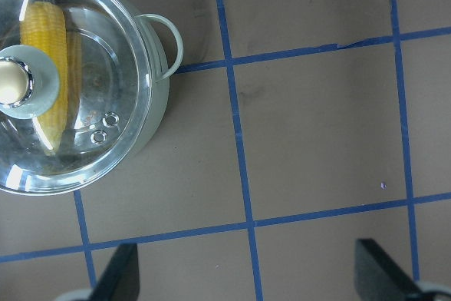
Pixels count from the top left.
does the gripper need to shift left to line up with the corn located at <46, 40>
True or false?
True

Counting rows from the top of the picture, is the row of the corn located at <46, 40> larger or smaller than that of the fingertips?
Smaller

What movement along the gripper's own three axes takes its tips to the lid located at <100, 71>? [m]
0.151 m to the left, 0.088 m up, 0.269 m forward

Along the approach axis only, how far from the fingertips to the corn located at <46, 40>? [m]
0.252 m

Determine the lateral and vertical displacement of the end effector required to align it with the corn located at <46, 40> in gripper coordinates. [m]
0.206 m to the left, 0.122 m up

